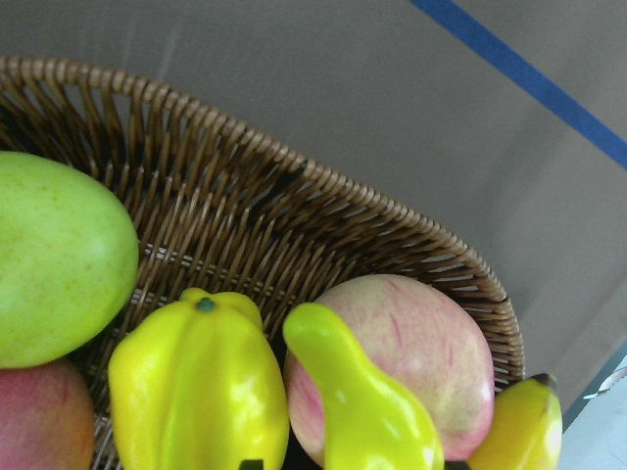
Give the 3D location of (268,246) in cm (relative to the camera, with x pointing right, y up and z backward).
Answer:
(-2.1, -0.6, -20.8)

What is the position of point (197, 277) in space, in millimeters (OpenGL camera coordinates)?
(-52, -20, -203)

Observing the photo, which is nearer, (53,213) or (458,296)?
(53,213)

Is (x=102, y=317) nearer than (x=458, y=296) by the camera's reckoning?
Yes

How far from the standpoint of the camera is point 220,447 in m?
0.15

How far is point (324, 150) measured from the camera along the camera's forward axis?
20.1 cm

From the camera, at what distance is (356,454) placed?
126mm

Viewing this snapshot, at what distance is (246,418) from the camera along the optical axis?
0.499 ft

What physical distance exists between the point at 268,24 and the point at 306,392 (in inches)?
5.58

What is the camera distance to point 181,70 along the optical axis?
0.18m

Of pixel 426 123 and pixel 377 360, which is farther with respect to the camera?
pixel 426 123

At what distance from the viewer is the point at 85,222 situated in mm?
143

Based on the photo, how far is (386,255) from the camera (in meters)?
0.20

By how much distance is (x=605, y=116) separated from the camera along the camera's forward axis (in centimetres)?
22.0

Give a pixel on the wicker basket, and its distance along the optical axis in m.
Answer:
(295, 176), 0.160 m

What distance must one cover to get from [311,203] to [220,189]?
37 millimetres

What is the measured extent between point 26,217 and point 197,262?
77mm

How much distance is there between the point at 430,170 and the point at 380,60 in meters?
0.06
